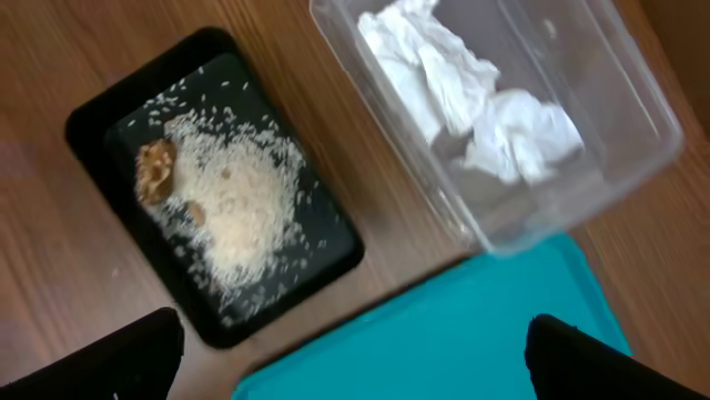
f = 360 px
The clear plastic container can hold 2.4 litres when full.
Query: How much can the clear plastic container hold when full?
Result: The clear plastic container can hold 2.4 litres.
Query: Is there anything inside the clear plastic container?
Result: Yes, crumpled white pieces.
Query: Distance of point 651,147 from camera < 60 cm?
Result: yes
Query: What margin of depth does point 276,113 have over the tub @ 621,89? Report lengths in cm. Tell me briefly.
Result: 6.9 cm, approximately.
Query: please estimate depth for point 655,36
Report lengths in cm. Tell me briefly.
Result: Estimated at 39.1 cm.
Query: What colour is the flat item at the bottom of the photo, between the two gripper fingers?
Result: Bright blue-teal.
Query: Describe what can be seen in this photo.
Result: A wooden surface is seen from above, with a dark tray holding a scattered pile of pale grains and a brown lump. A see-through container with crumpled white material sits at the upper right, and a flat turquoise item lies below it. Two dark gripper fingers show at the lower edges.
